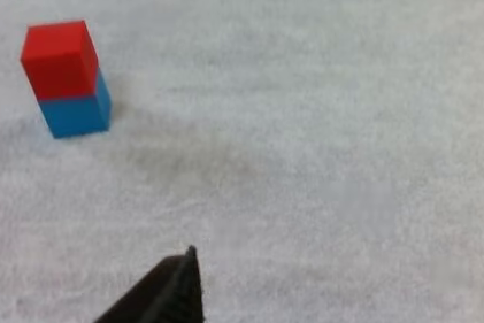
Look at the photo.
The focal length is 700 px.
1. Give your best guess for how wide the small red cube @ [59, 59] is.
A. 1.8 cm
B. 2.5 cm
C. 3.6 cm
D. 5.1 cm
D
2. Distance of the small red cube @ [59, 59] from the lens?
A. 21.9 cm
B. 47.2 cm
B
